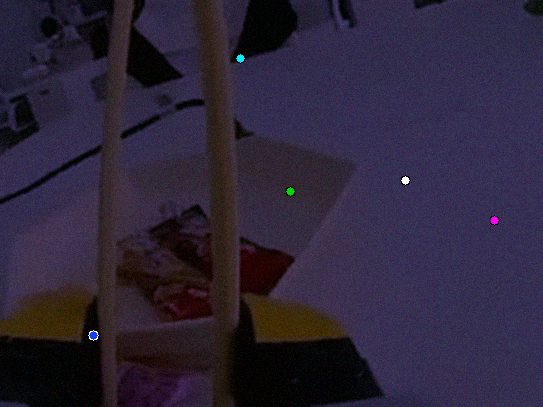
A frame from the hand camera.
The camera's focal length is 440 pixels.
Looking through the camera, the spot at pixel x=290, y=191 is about 0.264 meters away.
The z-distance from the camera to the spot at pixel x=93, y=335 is 0.091 meters.
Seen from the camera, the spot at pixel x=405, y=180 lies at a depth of 0.267 meters.
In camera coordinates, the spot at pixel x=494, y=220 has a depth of 0.203 meters.
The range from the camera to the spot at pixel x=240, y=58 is 0.961 meters.
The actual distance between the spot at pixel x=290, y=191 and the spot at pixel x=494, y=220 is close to 0.122 meters.
